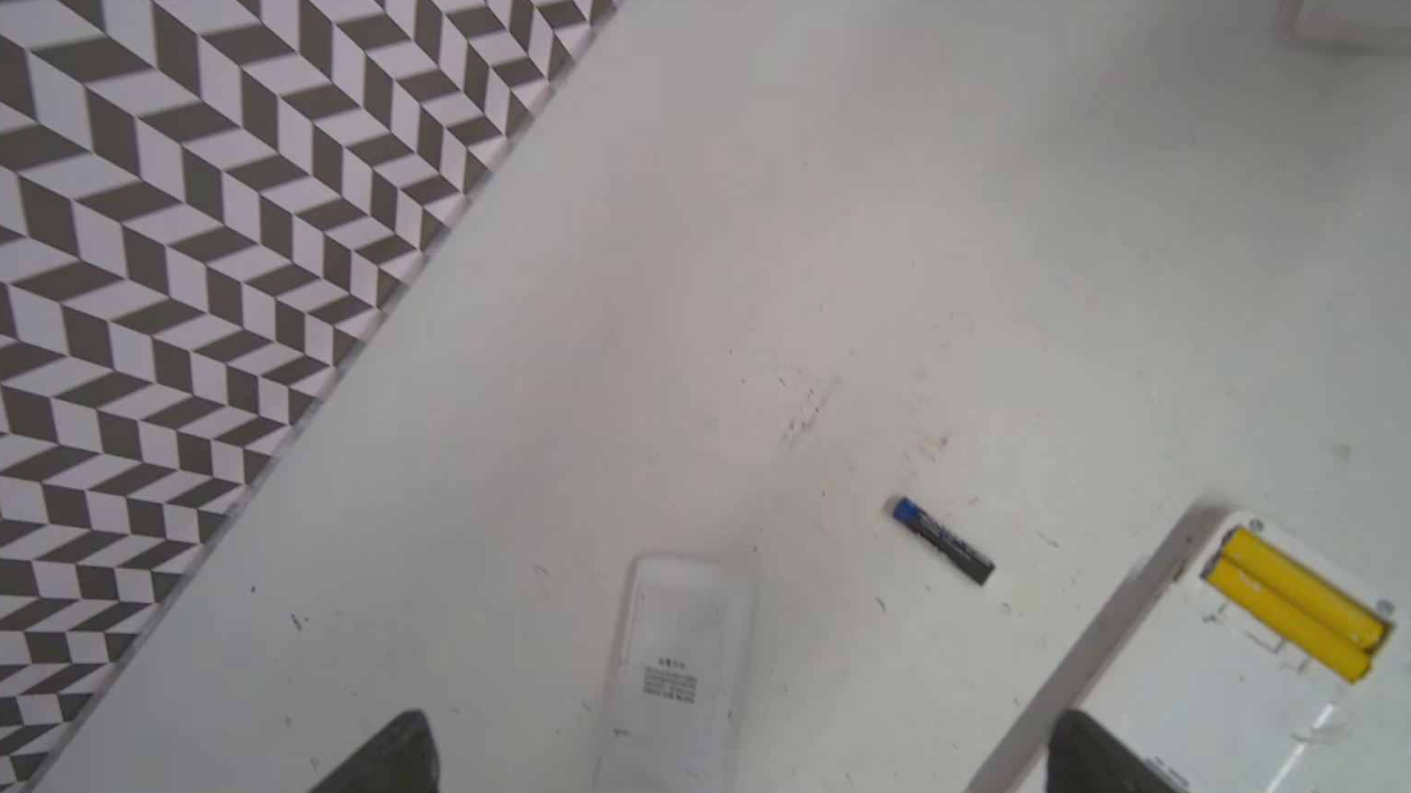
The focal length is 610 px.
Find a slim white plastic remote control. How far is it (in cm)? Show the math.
Location: (688, 620)
Endpoints: (610, 719), (731, 738)
Apparent span = √((731 − 610)² + (738 − 719)²) = 122 px
True span ≈ 5.3 cm
Depth = focal length × true span ÷ apparent span = 610 × 5.3 ÷ 122 = 26.5 cm
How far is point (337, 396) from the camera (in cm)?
40.9
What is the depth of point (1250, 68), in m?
0.259
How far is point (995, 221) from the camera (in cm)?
27.9
